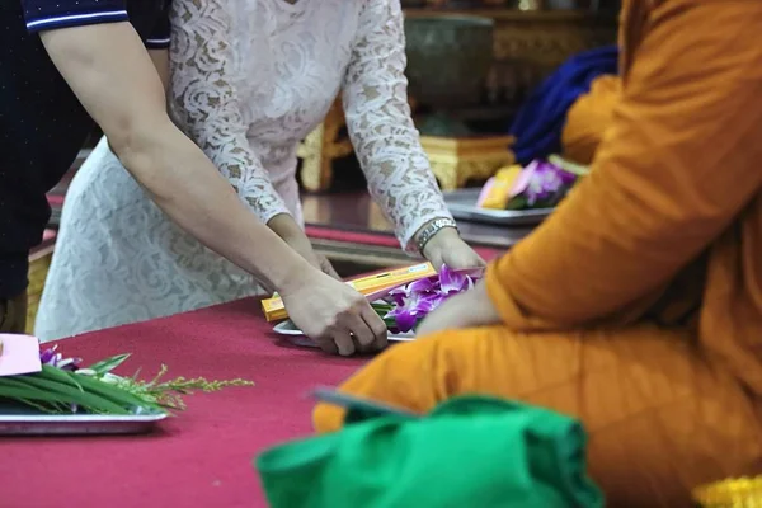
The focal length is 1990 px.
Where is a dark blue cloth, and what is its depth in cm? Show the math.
Location: (558, 103)
Endpoints: (516, 159), (607, 46)
Size in pixels = sqrt((607 - 516)**2 + (159 - 46)**2) = 145 px
Real size ~ 27.3 cm
Depth = focal length * real size / size in pixels = 1990 * 27.3 / 145 = 374.7 cm
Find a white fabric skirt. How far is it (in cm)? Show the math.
Location: (131, 258)
Endpoints: (52, 260), (301, 220)
Size in pixels = sqrt((301 - 52)**2 + (260 - 220)**2) = 252 px
Real size ~ 32.3 cm
Depth = focal length * real size / size in pixels = 1990 * 32.3 / 252 = 255.1 cm
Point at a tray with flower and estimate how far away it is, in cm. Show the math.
Location: (405, 304)
Endpoints: (276, 332), (481, 276)
Size in pixels = sqrt((481 - 276)**2 + (332 - 276)**2) = 213 px
Real size ~ 24.9 cm
Depth = focal length * real size / size in pixels = 1990 * 24.9 / 213 = 232.6 cm
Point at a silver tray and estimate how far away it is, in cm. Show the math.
Location: (490, 216)
Endpoints: (445, 201), (545, 219)
Size in pixels = sqrt((545 - 445)**2 + (219 - 201)**2) = 102 px
Real size ~ 17.6 cm
Depth = focal length * real size / size in pixels = 1990 * 17.6 / 102 = 343.4 cm
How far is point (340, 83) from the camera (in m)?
2.550
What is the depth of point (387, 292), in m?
2.373
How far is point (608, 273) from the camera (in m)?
1.775
